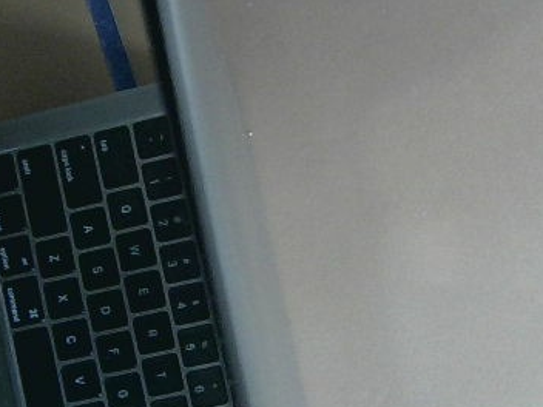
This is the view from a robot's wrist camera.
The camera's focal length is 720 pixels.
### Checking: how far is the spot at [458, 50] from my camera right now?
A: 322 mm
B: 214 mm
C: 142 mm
A

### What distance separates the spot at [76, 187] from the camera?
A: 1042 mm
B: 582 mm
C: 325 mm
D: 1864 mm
C

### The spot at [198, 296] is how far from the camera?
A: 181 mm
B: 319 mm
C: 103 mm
B

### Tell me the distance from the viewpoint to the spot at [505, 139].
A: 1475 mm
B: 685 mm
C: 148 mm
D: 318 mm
D

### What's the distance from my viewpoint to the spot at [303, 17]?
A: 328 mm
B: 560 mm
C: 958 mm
A

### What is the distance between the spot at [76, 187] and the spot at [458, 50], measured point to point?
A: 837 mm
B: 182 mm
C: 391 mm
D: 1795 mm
B

